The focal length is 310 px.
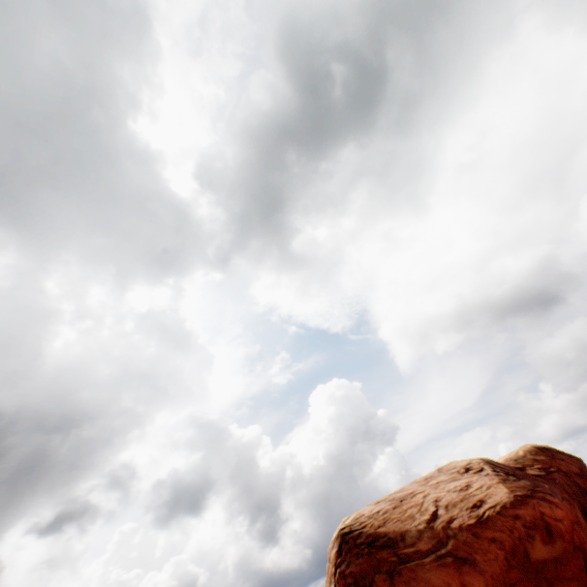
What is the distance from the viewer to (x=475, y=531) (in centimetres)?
1080

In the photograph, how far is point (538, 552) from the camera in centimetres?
1026

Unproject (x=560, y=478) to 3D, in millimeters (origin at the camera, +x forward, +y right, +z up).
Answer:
(16212, 14470, -10101)

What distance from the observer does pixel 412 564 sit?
1060cm

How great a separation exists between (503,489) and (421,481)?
5014 mm

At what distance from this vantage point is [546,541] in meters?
10.4

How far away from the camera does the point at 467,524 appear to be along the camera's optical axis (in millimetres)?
11115

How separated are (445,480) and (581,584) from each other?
5.40 m

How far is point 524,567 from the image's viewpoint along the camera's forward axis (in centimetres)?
1001

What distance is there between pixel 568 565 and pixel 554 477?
7.84 metres

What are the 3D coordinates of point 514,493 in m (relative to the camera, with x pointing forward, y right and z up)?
(11.82, 8.74, -7.92)

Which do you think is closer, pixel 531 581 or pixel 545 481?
pixel 531 581

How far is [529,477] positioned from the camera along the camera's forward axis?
50.4 ft

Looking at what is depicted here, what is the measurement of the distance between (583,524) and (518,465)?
13.4 feet

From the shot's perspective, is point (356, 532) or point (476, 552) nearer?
point (476, 552)

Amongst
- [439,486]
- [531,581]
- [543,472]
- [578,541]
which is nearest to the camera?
[531,581]

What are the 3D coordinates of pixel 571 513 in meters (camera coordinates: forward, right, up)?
(12.81, 11.93, -9.50)

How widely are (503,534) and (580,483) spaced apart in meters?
11.3

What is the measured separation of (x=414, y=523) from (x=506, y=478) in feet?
16.9

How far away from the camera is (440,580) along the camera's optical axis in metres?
9.85

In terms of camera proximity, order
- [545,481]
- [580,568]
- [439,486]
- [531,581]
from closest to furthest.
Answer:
[531,581] < [580,568] < [439,486] < [545,481]

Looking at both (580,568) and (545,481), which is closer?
(580,568)

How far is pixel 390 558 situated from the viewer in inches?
435
